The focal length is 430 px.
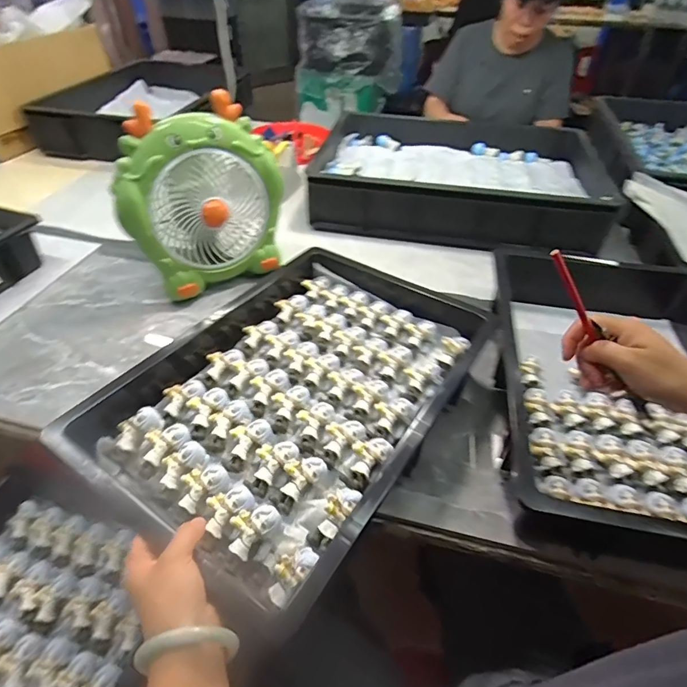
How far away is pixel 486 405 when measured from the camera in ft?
1.868

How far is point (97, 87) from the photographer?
1.298m

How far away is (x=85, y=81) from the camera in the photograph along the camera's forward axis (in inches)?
48.33

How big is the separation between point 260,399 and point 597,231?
2.245ft

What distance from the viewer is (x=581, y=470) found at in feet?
1.581

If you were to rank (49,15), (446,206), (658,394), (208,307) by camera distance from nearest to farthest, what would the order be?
1. (658,394)
2. (208,307)
3. (446,206)
4. (49,15)

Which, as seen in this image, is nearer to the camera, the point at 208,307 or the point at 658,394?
the point at 658,394

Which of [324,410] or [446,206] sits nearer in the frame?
[324,410]

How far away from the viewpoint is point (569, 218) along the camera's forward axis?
77.4cm

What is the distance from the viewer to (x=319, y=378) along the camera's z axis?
0.534 meters

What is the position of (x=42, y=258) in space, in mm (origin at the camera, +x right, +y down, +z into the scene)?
(-541, -153, 774)

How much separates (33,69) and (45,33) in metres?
0.102

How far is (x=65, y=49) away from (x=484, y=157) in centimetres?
113.1

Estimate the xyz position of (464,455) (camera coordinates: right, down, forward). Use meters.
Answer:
(0.144, 0.133, 0.514)

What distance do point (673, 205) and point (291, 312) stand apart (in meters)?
0.721

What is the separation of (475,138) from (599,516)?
0.965 m

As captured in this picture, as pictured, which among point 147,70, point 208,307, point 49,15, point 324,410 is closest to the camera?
point 324,410

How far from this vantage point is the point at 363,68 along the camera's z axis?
1878 millimetres

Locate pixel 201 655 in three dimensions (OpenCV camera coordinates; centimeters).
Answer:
(-9.4, 20.8, 28.8)

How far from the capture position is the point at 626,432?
20.31 inches

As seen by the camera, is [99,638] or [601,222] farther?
[601,222]

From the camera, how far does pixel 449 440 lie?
534mm

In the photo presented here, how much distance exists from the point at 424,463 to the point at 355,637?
0.852ft
